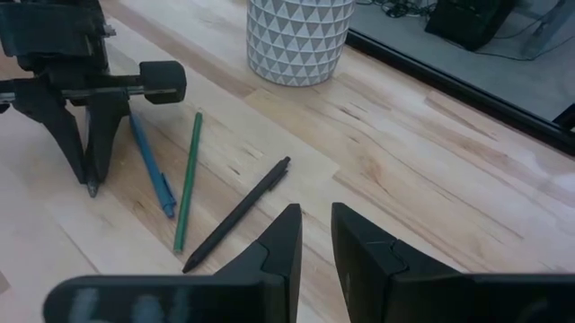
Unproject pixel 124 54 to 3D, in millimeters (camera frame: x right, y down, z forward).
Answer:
(-224, -147, 396)

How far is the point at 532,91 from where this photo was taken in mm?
2121

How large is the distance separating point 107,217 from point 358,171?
24.2 cm

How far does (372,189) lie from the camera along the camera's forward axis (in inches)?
11.84

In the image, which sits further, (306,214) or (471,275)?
(306,214)

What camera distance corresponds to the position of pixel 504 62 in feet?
7.784

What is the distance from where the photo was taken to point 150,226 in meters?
0.247

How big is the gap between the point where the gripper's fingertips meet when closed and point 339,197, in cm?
18.5

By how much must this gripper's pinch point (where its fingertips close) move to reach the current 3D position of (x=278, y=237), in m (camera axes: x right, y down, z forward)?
(-0.013, 0.001, -0.034)

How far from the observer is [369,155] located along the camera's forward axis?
0.331 m

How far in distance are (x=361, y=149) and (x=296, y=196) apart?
10.3 cm

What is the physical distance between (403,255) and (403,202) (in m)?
0.248

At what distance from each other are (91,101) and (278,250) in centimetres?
26.0

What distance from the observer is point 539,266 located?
0.874ft

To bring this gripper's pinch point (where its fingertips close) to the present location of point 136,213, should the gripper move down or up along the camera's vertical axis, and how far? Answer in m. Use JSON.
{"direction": "down", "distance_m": 0.026}

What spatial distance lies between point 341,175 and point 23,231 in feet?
0.925

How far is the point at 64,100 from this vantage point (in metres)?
0.251

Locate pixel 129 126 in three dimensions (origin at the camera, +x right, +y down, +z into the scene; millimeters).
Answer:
(-172, -39, 315)

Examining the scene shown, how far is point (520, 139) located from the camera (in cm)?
38.1

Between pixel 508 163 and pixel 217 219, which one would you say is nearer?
pixel 217 219

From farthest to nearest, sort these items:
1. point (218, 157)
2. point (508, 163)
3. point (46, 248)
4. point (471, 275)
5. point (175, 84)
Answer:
point (508, 163)
point (218, 157)
point (175, 84)
point (46, 248)
point (471, 275)

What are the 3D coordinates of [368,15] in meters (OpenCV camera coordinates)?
(0.731, -1.335, 2.643)

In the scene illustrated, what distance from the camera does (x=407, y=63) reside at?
1.453 ft

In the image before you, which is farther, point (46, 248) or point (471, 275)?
point (46, 248)

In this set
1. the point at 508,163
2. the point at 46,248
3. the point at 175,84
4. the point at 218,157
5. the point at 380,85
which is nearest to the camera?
the point at 46,248

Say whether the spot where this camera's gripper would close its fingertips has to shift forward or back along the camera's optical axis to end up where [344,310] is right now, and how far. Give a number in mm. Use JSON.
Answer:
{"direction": "forward", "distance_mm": 114}

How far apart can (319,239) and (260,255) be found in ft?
0.660
